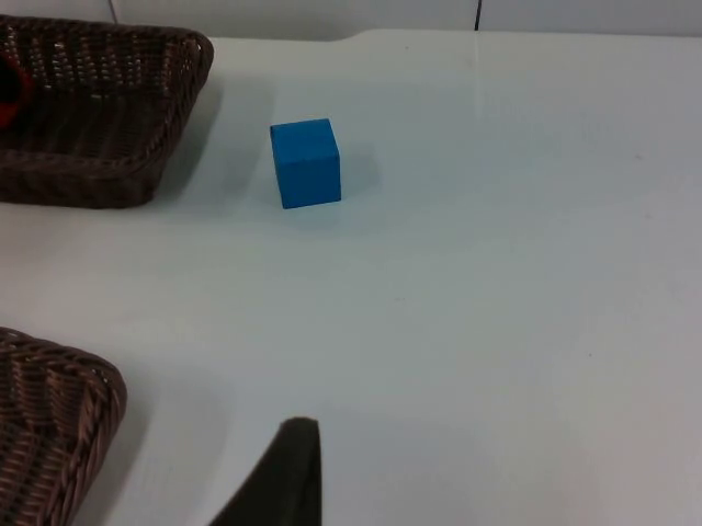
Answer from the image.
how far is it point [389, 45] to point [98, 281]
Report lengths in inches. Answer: Around 15.5 in.
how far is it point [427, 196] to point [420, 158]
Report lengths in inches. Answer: Around 1.9 in.
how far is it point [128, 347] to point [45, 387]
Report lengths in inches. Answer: Around 2.9 in.
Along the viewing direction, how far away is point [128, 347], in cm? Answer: The depth is 46.1 cm.
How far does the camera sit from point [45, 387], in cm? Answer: The camera is 39.3 cm from point [45, 387].
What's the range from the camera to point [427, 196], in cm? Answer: Maybe 55.5 cm.
